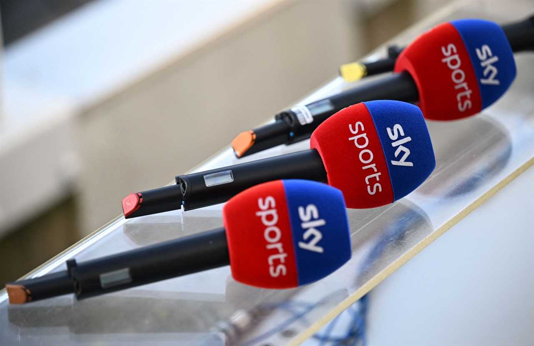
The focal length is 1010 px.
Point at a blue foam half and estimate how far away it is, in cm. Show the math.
Pixel: (327, 231)
Edges: (311, 181), (325, 275)
Size in the image = sqrt((325 - 311)^2 + (275 - 181)^2) = 95 px
Real size ≈ 7.8 cm
Distance from the camera = focal length * real size / size in the image = 1010 * 7.8 / 95 = 82.9 cm
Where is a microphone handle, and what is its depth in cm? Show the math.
Pixel: (327, 108)
Edges: (244, 153), (412, 79)
Size in the image = sqrt((412 - 244)^2 + (153 - 79)^2) = 184 px
Real size ≈ 18.1 cm
Distance from the camera = focal length * real size / size in the image = 1010 * 18.1 / 184 = 99.4 cm
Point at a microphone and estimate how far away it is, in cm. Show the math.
Pixel: (246, 244)
Edges: (8, 294), (347, 220)
Size in the image = sqrt((347 - 8)^2 + (294 - 220)^2) = 347 px
Real size ≈ 28.7 cm
Distance from the camera = focal length * real size / size in the image = 1010 * 28.7 / 347 = 83.5 cm
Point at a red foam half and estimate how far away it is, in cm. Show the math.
Pixel: (353, 158)
Edges: (336, 114), (374, 206)
Size in the image = sqrt((374 - 336)^2 + (206 - 114)^2) = 100 px
Real size ≈ 8.8 cm
Distance from the camera = focal length * real size / size in the image = 1010 * 8.8 / 100 = 88.9 cm
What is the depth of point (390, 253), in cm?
87.6
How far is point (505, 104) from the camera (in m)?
1.048
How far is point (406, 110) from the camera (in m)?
0.904
